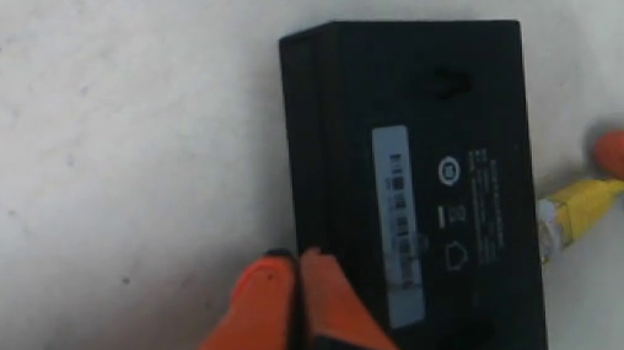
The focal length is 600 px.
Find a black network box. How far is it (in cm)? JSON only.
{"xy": [407, 113], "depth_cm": 12.5}
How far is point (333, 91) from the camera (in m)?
0.119
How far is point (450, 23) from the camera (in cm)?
13.2
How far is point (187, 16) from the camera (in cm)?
12.2
